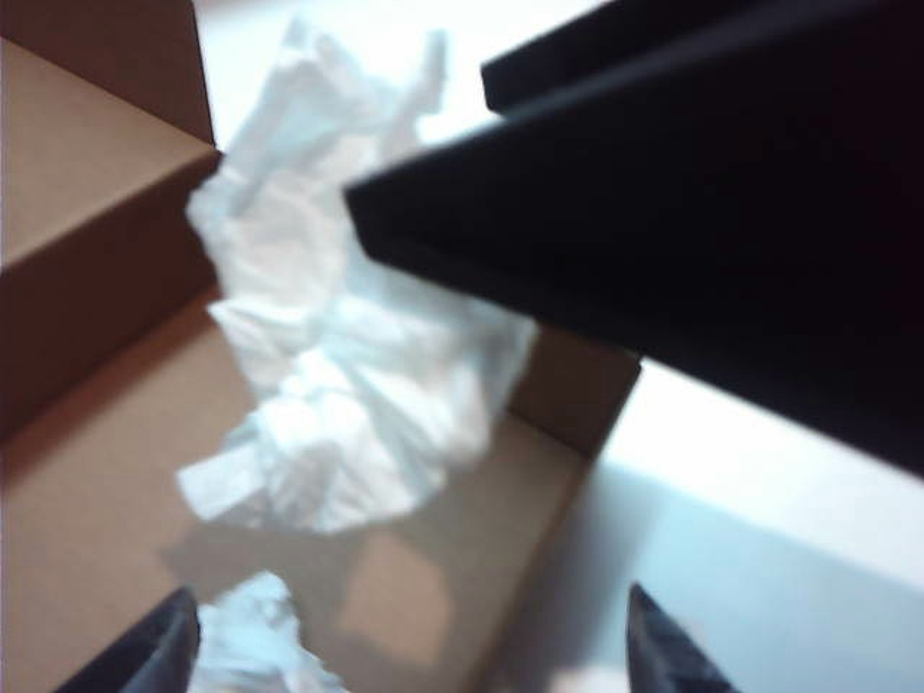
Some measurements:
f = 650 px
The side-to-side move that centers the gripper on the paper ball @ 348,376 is 0.015 m left.
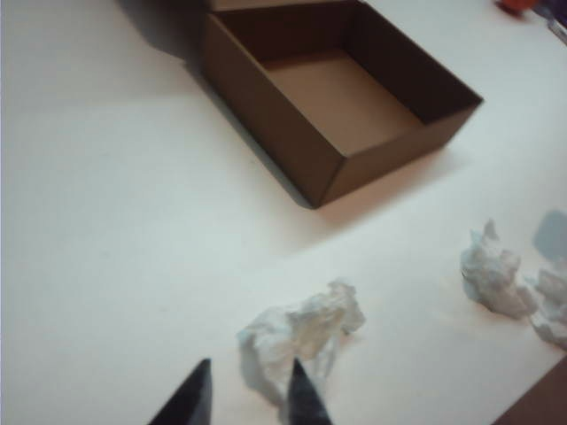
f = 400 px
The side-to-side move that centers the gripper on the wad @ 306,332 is 0.017 m right.
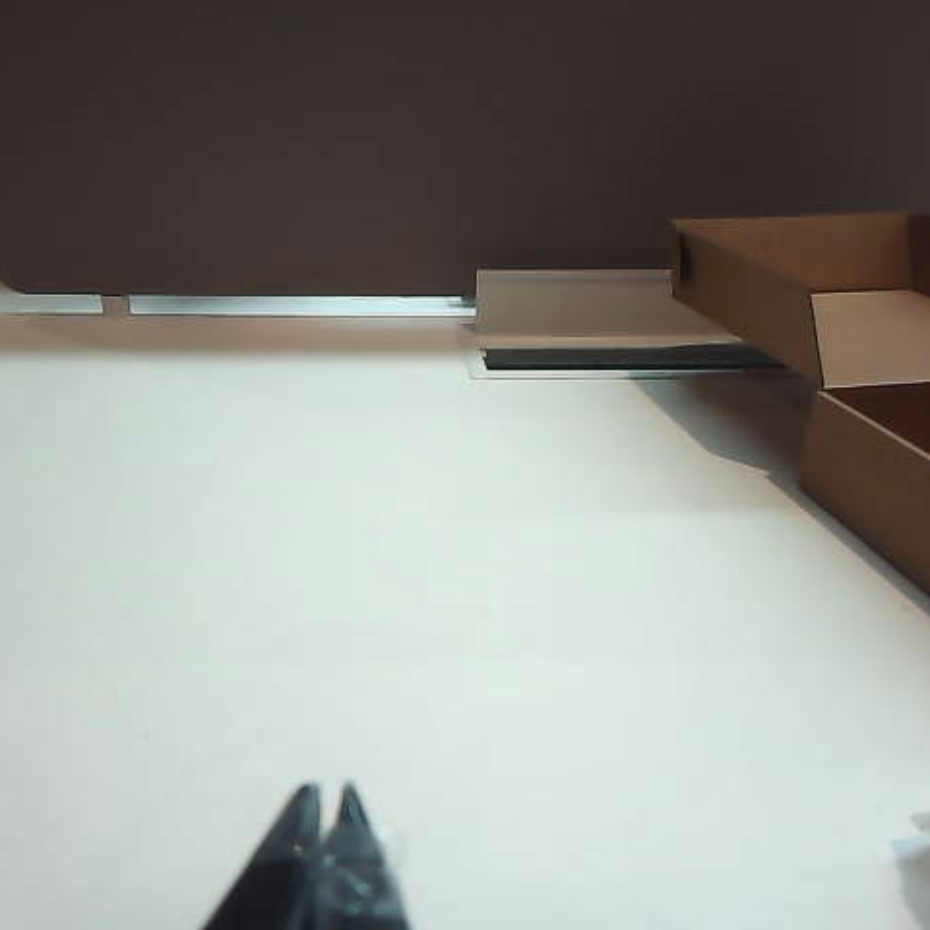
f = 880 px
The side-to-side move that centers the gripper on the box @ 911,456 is 0.242 m right.
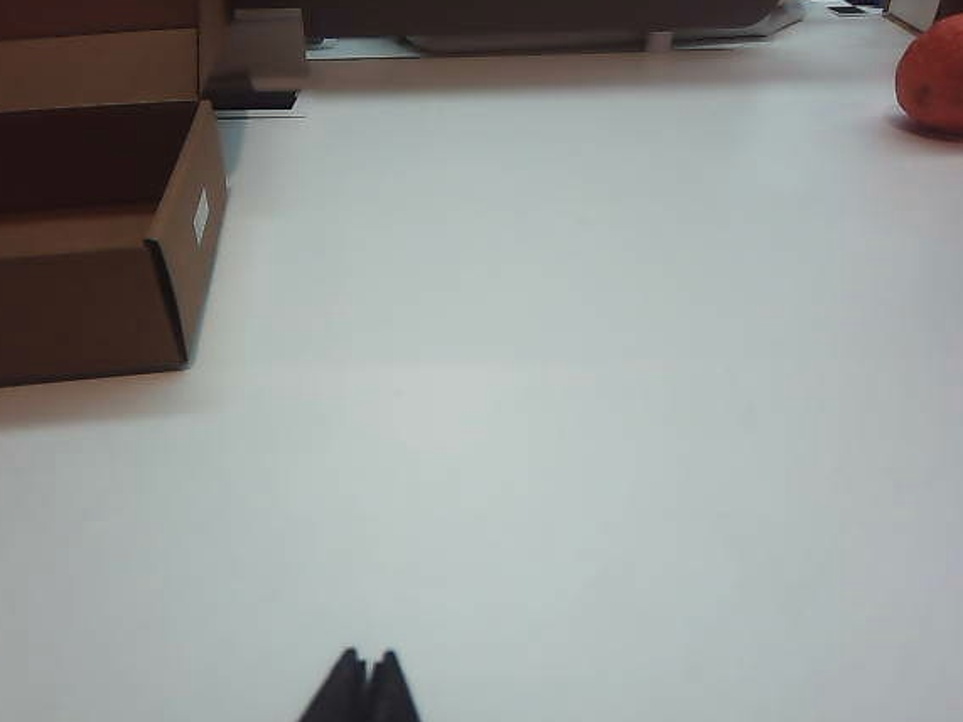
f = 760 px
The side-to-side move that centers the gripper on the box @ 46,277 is 0.152 m left.
